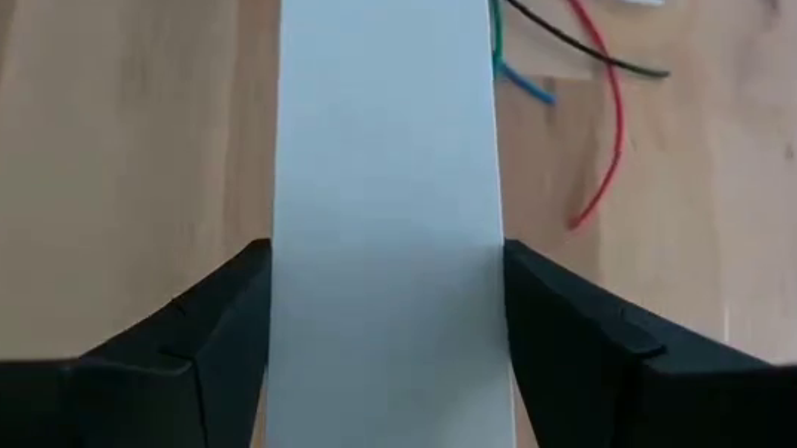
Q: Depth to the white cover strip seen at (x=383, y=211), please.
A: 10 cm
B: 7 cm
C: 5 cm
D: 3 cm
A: A: 10 cm
